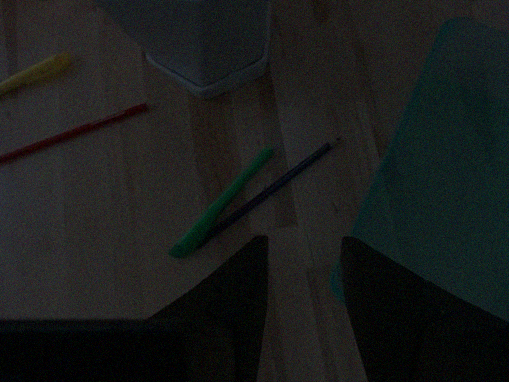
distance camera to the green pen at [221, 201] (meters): 0.324
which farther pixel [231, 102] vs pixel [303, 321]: pixel [231, 102]
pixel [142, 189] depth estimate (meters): 0.341
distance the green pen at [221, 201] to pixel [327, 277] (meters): 0.119
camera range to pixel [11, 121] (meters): 0.371
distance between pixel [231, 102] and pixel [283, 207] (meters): 0.120
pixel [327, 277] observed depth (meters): 0.305
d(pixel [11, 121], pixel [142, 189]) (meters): 0.162
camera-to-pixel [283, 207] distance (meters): 0.323
